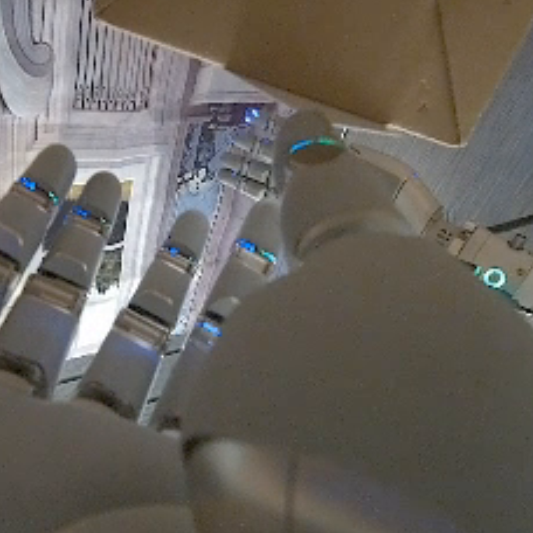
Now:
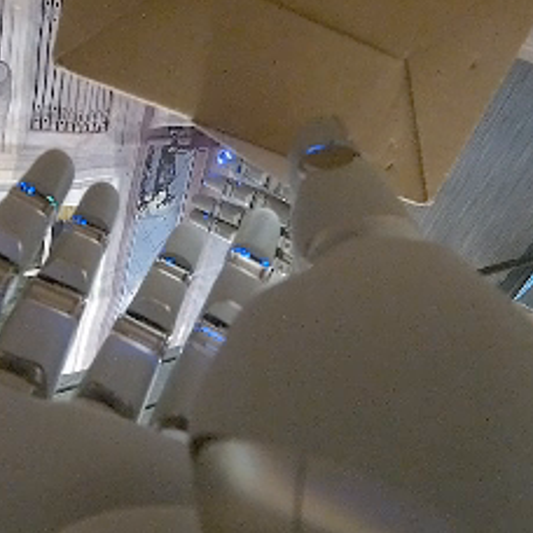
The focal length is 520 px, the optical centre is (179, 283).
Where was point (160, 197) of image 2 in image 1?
[200, 175]
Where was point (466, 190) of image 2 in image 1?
[520, 164]
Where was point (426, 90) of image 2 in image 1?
[458, 27]
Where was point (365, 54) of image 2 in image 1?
out of view
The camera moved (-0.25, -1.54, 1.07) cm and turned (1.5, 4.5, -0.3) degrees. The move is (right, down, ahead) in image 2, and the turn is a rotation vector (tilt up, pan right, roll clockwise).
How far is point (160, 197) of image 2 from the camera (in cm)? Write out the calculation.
Same point in image 1: (200, 175)
Lens distortion: small, but non-square pixels can throw off triangulation
Depth by eye ~ 101.1 cm
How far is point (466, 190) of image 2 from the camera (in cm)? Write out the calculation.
Same point in image 1: (520, 164)
Lens distortion: small, but non-square pixels can throw off triangulation
Depth by eye ~ 191.6 cm
